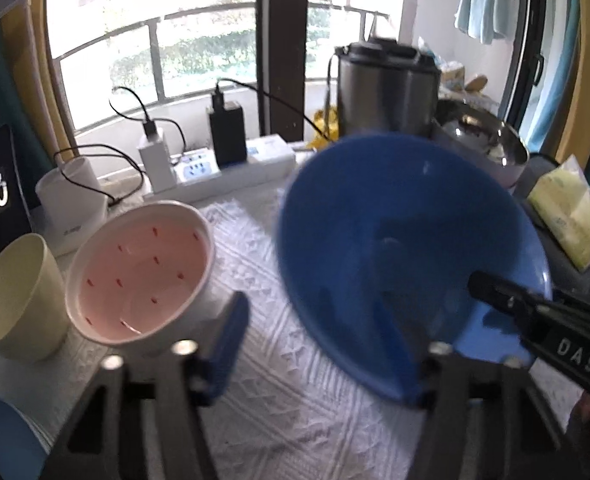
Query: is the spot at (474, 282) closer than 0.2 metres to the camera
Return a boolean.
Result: true
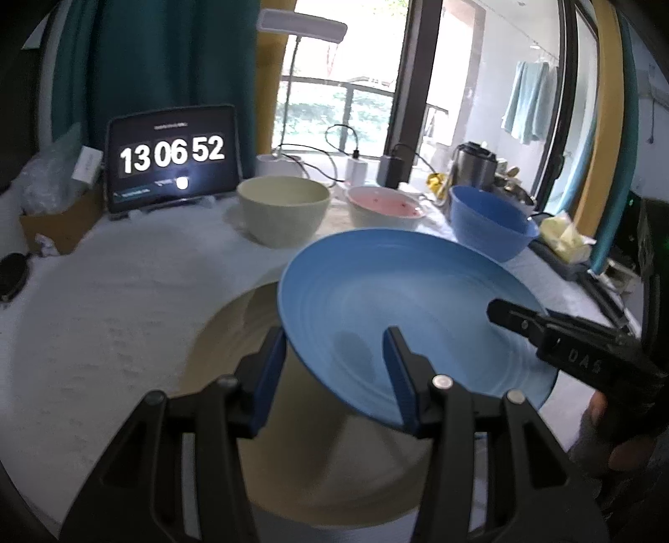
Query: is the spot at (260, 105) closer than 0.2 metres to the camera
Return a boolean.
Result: false
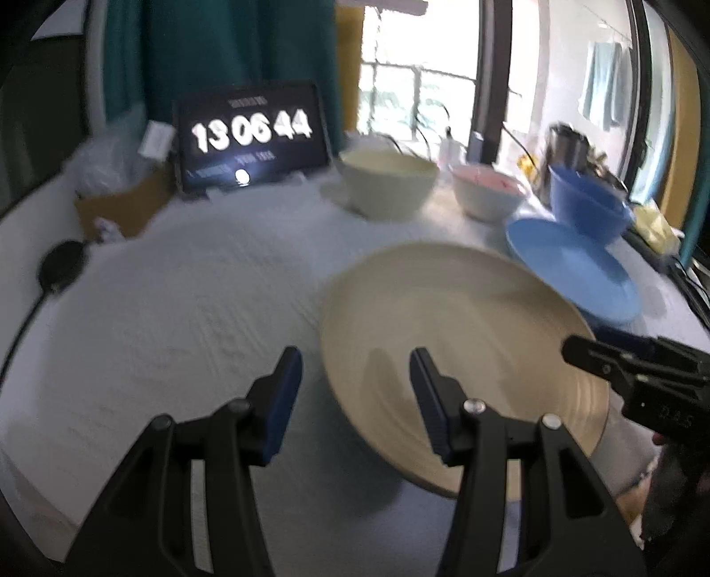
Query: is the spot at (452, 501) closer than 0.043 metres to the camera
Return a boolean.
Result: false
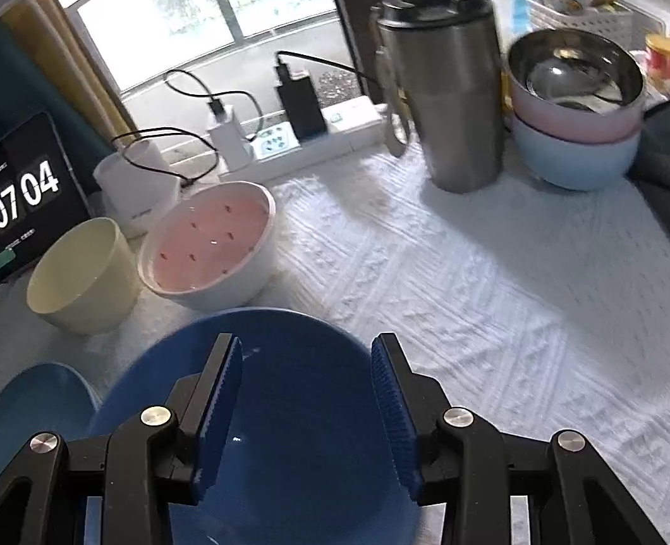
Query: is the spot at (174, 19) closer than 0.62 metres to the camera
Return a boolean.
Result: false
